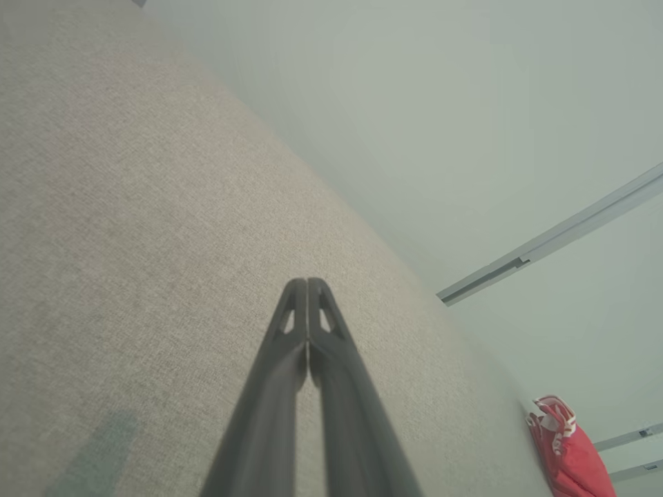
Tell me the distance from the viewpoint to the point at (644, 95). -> It's 0.594 m away.
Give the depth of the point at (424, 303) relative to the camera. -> It's roughly 0.470 m from the lens.
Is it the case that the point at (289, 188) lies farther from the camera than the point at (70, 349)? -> yes
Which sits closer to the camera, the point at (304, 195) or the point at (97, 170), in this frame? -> The point at (97, 170), I think.
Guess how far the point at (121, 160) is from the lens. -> About 0.206 m.
